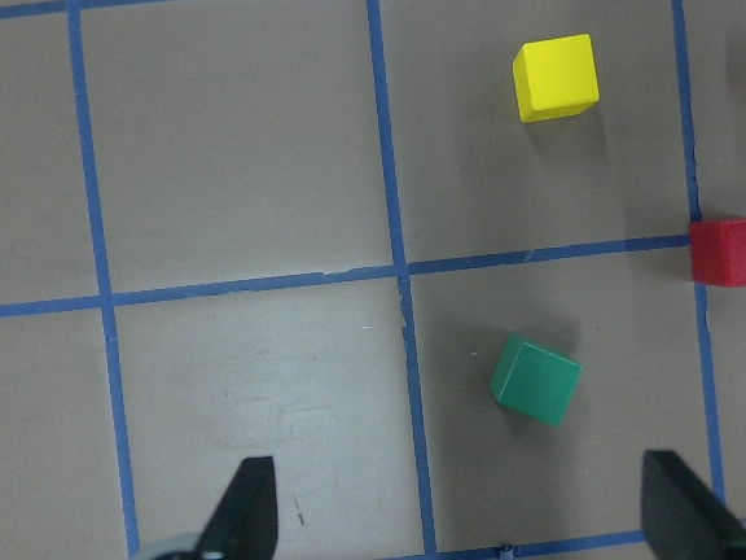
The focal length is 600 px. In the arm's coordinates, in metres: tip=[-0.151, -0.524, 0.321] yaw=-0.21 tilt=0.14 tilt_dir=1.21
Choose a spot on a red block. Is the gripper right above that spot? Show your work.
Red block: pixel (736, 252)
Going straight down, the gripper lands at: (419, 331)
Offset right in the image ≈ 0.232 m
Offset up in the image ≈ 0.058 m
Image right, in the arm's axes = (cos(yaw), sin(yaw)) = (cos(-0.21), sin(-0.21)) = (0.978, -0.208)
Image up, in the arm's axes = (-sin(yaw), cos(yaw)) = (0.208, 0.978)
Move = offset right × image right + offset up × image up = 0.232 × (0.978, -0.208) + 0.058 × (0.208, 0.978) = (0.239, 0.008) m
Goal = tip + move = (-0.151, -0.524) + (0.239, 0.008) = (0.088, -0.516) m
Length of the move = √(0.239² + 0.008²) = 0.239 m
Lined up (within 0.02 m)? 0.239 ≥ 0.02, so no
